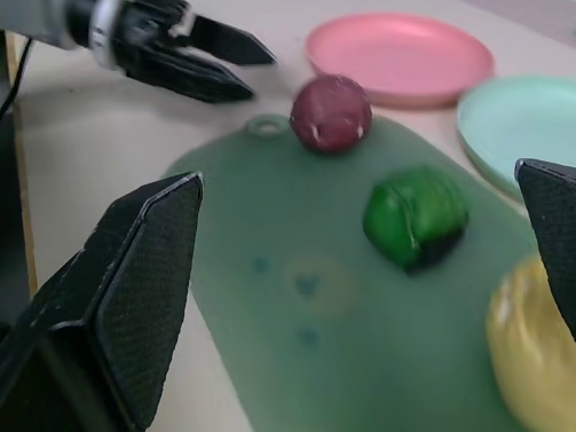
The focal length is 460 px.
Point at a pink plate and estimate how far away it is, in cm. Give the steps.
Pixel: (409, 60)
Edges: (307, 52), (492, 67)
Size in pixels = √((492 - 307)² + (67 - 52)²) = 186 px
Physical size ≈ 18.8 cm
Distance from the camera = focal length × physical size / size in pixels = 460 × 18.8 / 186 = 46.5 cm
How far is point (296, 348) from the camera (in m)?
0.222
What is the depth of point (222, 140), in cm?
35.7
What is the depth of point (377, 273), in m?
0.260
